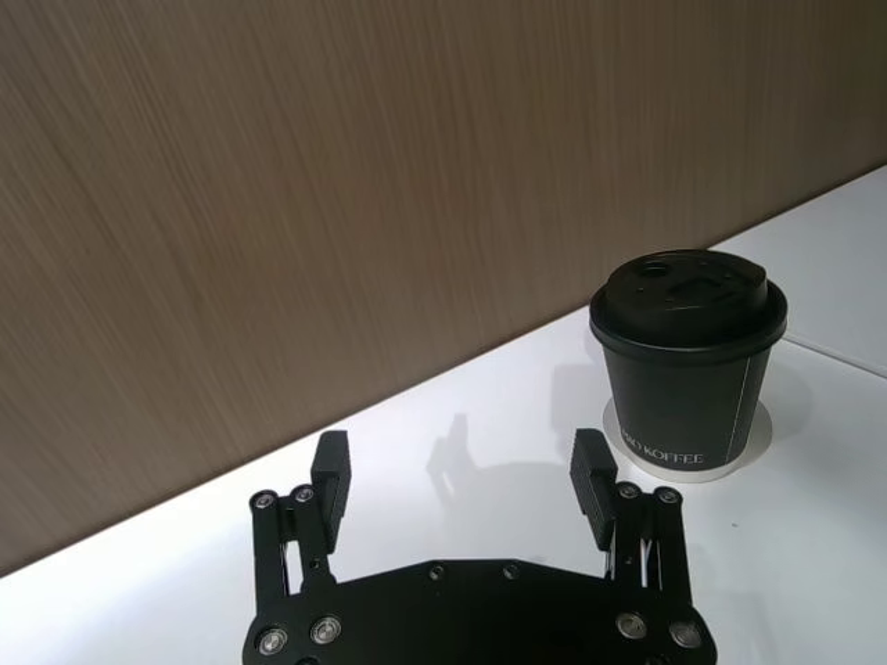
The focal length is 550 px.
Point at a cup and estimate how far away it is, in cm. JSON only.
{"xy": [688, 322], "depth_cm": 22.5}
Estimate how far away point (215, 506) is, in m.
0.361
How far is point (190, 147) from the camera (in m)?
0.299
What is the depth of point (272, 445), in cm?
39.7
